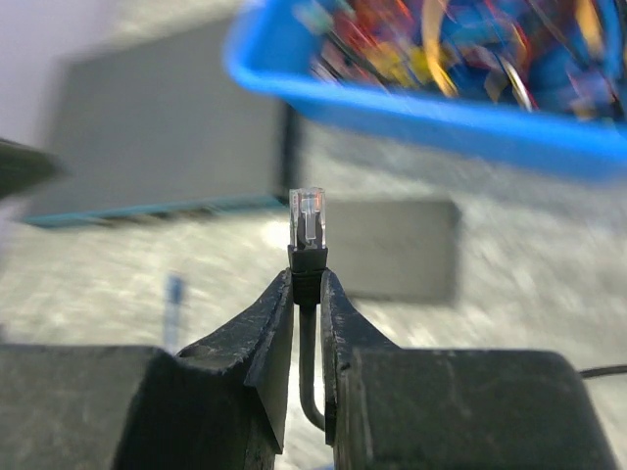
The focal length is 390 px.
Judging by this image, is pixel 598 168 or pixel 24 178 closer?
pixel 24 178

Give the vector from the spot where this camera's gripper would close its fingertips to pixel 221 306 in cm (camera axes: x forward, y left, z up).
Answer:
(30.4, 11.1, -6.9)

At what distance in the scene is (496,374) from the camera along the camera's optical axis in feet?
0.107

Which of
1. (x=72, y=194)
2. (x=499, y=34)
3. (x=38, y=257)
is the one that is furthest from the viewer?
(x=38, y=257)

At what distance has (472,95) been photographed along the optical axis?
350 mm

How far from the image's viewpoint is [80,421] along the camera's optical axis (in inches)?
1.19

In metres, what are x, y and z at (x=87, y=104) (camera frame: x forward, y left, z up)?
(0.588, 0.359, 0.198)

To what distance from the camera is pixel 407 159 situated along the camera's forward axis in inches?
16.35

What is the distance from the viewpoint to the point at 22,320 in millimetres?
579

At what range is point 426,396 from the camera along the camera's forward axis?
3.1 centimetres

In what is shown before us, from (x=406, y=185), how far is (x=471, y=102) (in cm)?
10.2

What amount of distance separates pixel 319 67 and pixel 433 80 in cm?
15.1

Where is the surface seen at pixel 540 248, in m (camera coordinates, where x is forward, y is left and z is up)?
(0.345, -0.198, -0.014)

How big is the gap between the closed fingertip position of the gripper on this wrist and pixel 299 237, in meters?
0.021

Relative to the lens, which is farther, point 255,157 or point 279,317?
point 255,157

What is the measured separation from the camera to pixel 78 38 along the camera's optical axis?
2.321ft

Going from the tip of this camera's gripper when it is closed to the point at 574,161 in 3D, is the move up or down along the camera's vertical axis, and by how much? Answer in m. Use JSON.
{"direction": "up", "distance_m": 0.077}

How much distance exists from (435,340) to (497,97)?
0.228m

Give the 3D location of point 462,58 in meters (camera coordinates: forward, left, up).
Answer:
(0.350, -0.130, 0.160)

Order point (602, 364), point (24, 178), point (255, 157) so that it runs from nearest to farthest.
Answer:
point (24, 178) < point (602, 364) < point (255, 157)

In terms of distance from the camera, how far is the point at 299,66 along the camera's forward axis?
0.446 meters

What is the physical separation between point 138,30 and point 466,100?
1.957ft

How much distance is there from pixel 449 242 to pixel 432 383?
0.339 metres

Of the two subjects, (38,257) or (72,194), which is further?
(38,257)

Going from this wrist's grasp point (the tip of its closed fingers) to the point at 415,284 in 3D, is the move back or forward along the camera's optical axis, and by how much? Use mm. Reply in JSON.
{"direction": "forward", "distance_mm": 203}

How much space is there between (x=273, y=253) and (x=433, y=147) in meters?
0.211

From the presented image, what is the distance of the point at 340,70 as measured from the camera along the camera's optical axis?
41.4 centimetres
